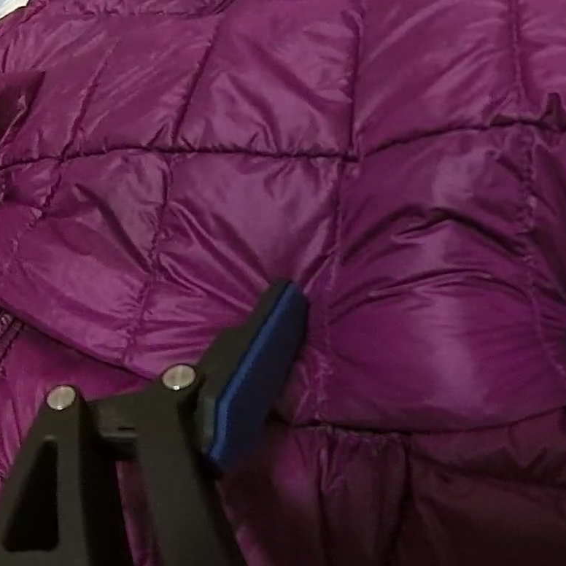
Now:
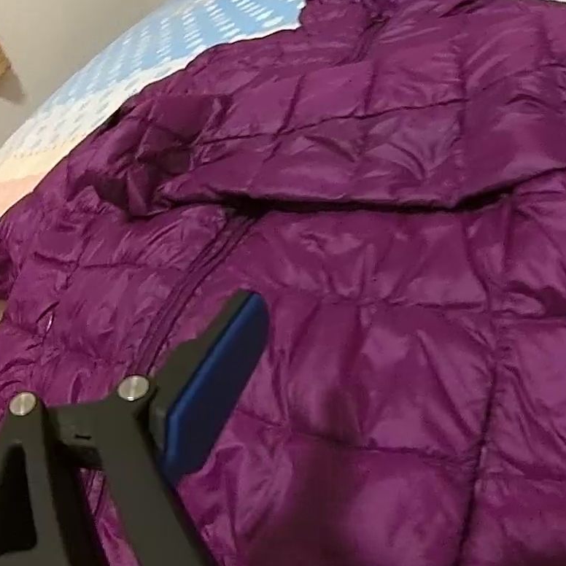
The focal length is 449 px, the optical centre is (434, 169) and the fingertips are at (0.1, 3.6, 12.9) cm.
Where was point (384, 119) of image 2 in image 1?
[199, 171]
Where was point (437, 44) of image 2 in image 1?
out of view
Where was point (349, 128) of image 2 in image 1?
[145, 177]
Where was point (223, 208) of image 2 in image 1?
out of view
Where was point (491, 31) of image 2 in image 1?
out of view
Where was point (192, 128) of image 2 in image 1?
out of view
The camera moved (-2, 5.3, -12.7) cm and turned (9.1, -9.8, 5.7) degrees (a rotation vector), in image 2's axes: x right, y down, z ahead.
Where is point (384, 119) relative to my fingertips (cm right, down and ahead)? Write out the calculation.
Same point in image 1: (199, 171)
Lens distortion: noticeable, but triangulation still works here
Without the rotation = (199, 171) rotated by (-9.1, 9.8, -5.7) degrees = (291, 259)
Shift in y = 259 - 119 = 140 px
Pixels from centre = 259 - 169 = 90 px
Depth = (focal length × move down - pixels from centre × move ahead) / shift = (449 × 5.3 - 90 × (-12.7)) / 140 = (2379.7 - (-1143)) / 140 = 3522.7 / 140 = 25.2 cm
Right of the camera = (x - centre x) × depth / focal length = (384 - 434) × 25.2 / 449 = -2.8 cm
Down from the camera = (y - centre y) × depth / focal length = (119 - 169) × 25.2 / 449 = -2.8 cm
From the fingertips = (right, down, depth) - fingertips = (-2.8, -2.8, 25.2) - (0.1, 3.6, 12.9) = (-2.9, -6.4, 12.3) cm
Between the fingers? no
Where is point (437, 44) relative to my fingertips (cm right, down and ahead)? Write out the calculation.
Same point in image 1: out of view, so can't triangulate
Estimated depth ≈ 31.5 cm
Right of the camera ≈ 0.2 cm
Down from the camera ≈ -9.1 cm
From the fingertips = (right, down, depth) - fingertips = (0.2, -9.1, 31.5) - (0.1, 3.6, 12.9) = (0.1, -12.7, 18.6) cm
Between the fingers? no
